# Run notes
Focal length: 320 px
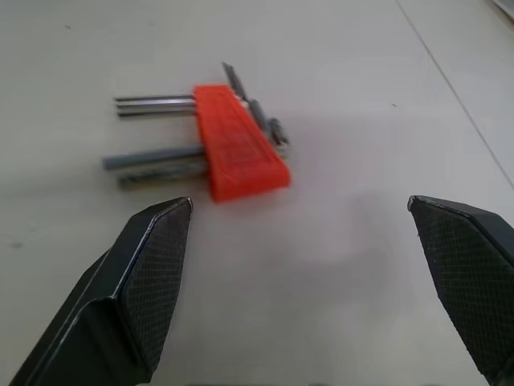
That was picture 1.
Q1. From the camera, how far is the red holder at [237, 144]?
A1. Estimated at 12.0 centimeters.

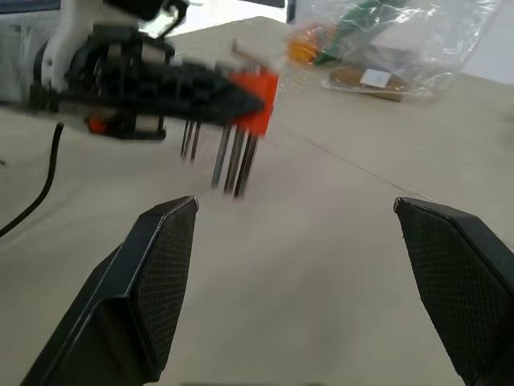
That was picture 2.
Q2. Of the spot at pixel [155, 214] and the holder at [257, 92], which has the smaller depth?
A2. That's the spot at pixel [155, 214].

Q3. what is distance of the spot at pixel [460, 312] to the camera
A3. 6.9 centimeters.

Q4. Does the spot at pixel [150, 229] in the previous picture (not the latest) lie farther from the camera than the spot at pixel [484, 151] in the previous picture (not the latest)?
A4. no

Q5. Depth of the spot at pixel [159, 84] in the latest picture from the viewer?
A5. Somewhere near 16.0 centimeters.

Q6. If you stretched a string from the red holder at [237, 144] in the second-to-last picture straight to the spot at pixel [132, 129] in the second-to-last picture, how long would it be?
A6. It's about 4.1 centimeters.

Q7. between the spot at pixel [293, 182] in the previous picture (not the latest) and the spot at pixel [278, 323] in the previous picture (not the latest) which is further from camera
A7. The farther one is the spot at pixel [293, 182] in the previous picture (not the latest).

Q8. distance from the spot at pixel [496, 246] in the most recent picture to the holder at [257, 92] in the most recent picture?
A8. My estimate is 13.0 centimeters.

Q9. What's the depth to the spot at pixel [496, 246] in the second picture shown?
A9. Depth: 6.6 centimeters.

